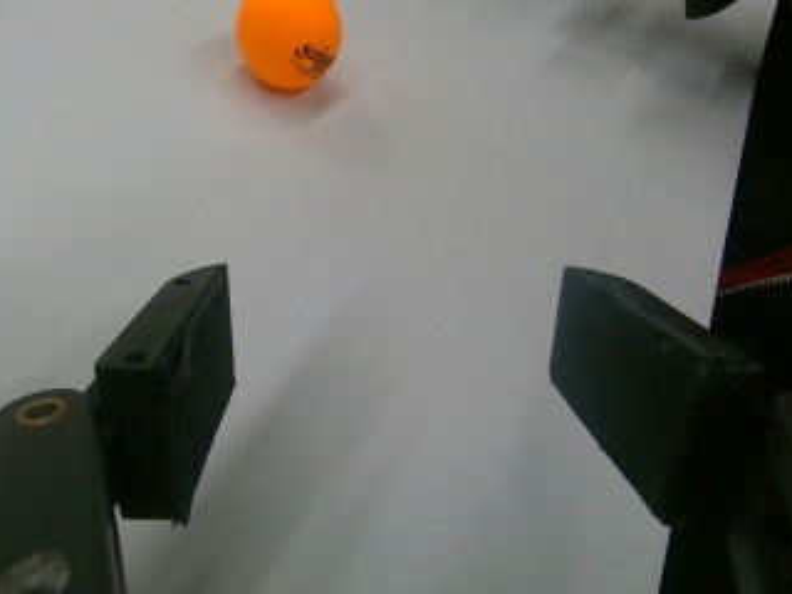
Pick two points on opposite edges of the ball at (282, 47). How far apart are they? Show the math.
Physical size ≈ 3.8 cm
Opposite edges: (238, 47), (340, 47)
Size in pixels = 340 - 238 = 102 px
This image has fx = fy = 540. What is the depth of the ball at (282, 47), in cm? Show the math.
Depth = focal length × physical size / size in pixels = 540 × 3.8 / 102 = 20.1 cm
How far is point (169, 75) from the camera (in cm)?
20.7
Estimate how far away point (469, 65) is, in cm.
26.2
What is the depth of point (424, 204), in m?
0.199
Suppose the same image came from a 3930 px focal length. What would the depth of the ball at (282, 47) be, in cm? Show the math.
Depth = focal length × physical size / size in pixels = 3930 × 3.8 / 102 = 146.4 cm
